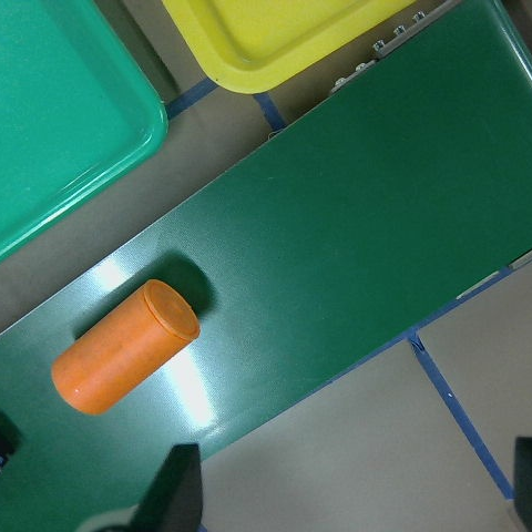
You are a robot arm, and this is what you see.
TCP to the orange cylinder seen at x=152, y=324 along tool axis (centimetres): 14.7
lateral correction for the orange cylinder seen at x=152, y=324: left
